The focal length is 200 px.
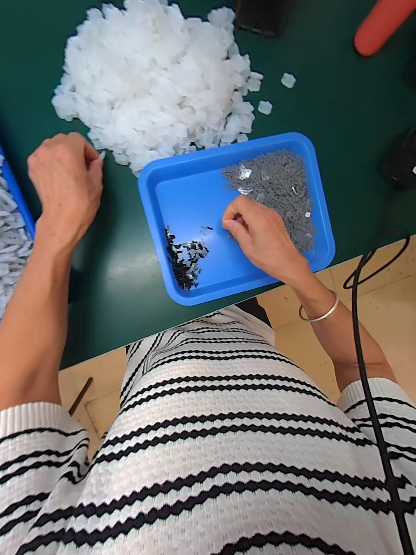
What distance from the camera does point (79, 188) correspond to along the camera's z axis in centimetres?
24.0

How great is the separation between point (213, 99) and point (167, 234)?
19.8 centimetres

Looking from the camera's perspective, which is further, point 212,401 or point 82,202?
point 82,202

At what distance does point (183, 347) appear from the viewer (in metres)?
0.283

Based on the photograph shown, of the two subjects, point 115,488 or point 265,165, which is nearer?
point 115,488

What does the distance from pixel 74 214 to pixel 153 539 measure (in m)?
0.298

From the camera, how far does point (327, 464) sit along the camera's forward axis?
0.547 feet

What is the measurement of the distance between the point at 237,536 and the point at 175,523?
0.041 metres

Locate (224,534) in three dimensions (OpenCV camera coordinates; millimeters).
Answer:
(11, 165, 128)

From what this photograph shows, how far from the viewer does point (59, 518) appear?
14.7 cm

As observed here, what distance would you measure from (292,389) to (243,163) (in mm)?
330

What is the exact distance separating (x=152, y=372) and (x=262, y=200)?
305 millimetres

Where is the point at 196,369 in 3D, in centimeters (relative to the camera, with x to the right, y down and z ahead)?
(-1.4, 11.0, 23.8)

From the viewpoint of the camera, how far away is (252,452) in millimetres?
171

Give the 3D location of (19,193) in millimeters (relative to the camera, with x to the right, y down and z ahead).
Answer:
(-265, -119, 280)

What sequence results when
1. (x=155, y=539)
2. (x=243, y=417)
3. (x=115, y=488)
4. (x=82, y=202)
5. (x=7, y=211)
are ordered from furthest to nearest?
(x=7, y=211)
(x=82, y=202)
(x=243, y=417)
(x=115, y=488)
(x=155, y=539)

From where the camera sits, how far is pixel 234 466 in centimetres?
16.0

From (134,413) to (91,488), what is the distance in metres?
0.057

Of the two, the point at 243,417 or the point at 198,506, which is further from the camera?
the point at 243,417

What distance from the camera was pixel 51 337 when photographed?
255 mm

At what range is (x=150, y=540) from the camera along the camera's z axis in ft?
0.422

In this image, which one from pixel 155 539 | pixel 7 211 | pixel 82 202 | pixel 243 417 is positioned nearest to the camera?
pixel 155 539

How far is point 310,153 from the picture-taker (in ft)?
1.048
